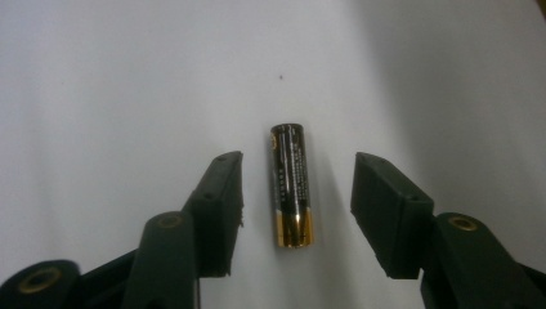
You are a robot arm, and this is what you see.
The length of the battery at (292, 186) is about 49 mm.
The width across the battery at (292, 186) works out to 14 mm.
